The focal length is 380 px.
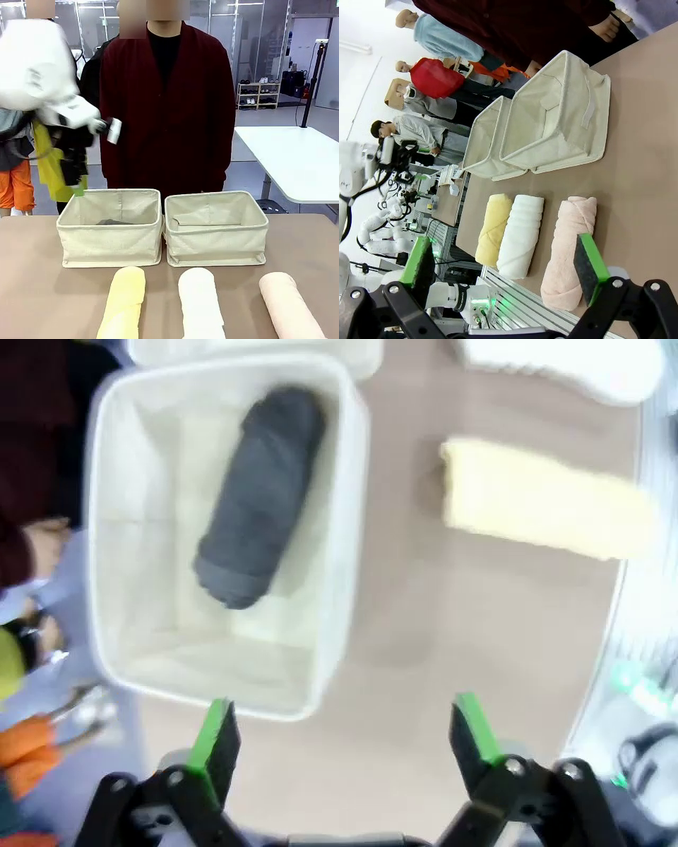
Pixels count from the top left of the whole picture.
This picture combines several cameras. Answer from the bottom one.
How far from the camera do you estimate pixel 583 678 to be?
402 millimetres

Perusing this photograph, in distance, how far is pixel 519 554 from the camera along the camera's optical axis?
14.92 inches

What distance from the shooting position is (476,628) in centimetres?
40.5

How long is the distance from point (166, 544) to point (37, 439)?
0.880 feet

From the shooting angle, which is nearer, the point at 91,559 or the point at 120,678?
the point at 91,559

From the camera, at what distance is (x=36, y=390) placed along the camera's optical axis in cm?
34.0

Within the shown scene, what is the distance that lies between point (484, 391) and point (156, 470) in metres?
0.35

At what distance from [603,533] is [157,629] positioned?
47.8cm

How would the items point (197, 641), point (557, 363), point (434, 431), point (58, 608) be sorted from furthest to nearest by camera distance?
1. point (58, 608)
2. point (197, 641)
3. point (434, 431)
4. point (557, 363)

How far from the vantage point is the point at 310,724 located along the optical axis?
0.46 m

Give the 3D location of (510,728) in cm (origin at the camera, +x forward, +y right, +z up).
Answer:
(42.9, 21.4, -16.1)

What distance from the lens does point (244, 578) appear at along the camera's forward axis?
347 mm

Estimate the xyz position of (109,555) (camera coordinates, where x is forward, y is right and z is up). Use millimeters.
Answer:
(307, -210, 40)

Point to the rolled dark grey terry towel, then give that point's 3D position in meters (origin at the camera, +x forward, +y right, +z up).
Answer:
(259, 497), at (0.323, -0.068, 0.088)

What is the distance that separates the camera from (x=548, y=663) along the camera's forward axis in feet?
1.32

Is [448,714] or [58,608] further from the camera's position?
[58,608]

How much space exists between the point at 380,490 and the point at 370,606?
12.5 cm

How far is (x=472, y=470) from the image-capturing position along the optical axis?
0.984ft
